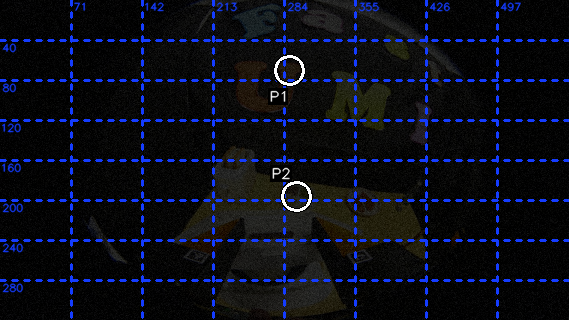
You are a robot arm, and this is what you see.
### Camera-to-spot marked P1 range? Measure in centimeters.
51.2 cm.

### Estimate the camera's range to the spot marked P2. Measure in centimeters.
56.7 cm.

